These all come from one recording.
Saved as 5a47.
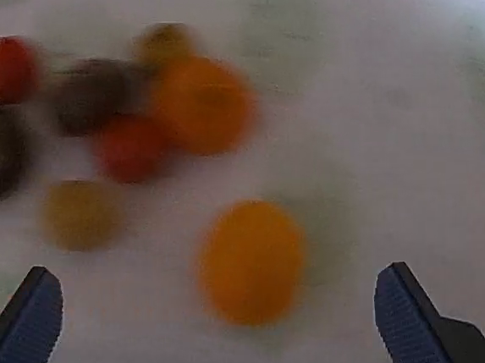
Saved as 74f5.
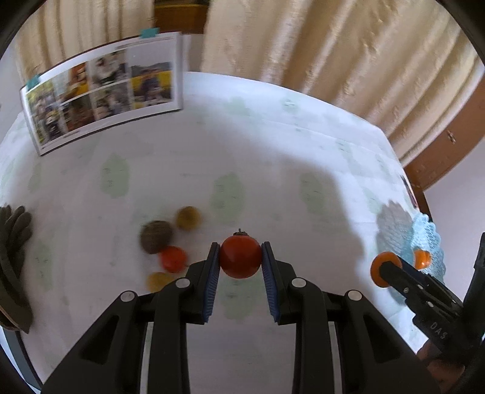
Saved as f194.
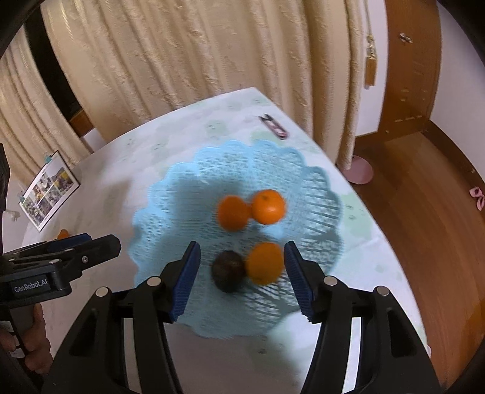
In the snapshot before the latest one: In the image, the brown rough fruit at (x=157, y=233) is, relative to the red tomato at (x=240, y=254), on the left.
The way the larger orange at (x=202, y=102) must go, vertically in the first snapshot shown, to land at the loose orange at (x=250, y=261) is down.
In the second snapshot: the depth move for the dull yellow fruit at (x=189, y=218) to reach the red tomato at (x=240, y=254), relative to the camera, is closer
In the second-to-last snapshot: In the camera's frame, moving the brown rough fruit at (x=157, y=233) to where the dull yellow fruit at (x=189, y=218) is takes 2 centimetres to the right, 1 centimetre up and 3 centimetres forward.
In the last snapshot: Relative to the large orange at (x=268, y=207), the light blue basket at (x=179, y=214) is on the left in the image.
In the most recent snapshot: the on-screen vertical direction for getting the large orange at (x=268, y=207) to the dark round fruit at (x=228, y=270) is down
